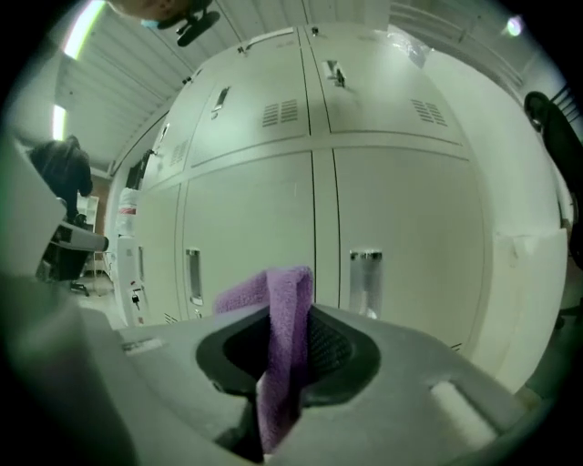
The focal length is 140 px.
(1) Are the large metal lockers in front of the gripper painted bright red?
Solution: No, they are a pale colour.
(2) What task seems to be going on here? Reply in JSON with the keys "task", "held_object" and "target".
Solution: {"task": "possibly wiping the locker doors or putting the cloth away", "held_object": "purple cloth", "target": "metal lockers"}
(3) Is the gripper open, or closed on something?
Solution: Closed on a purple cloth.
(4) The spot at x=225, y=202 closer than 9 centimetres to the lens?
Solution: no
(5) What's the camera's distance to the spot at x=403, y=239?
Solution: 15.1 centimetres
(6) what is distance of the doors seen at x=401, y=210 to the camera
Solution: 15.4 centimetres
